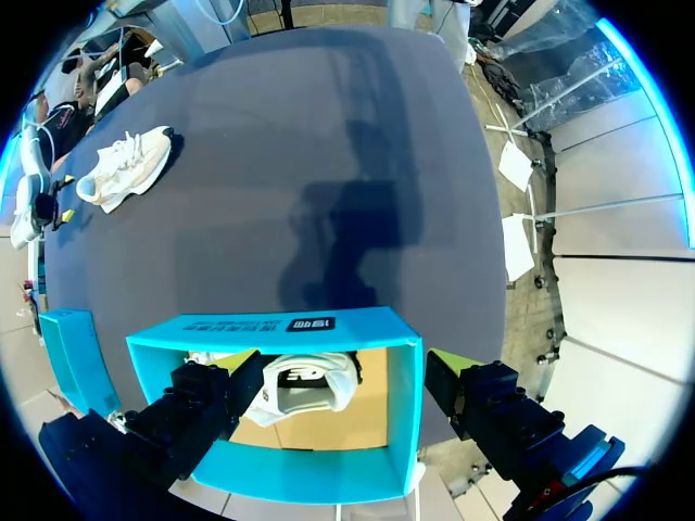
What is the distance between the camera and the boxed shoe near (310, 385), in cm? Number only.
28.9
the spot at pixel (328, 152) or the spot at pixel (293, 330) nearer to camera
spot at pixel (293, 330)
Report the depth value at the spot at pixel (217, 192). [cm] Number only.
32.7
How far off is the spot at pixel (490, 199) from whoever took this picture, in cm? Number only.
34.5
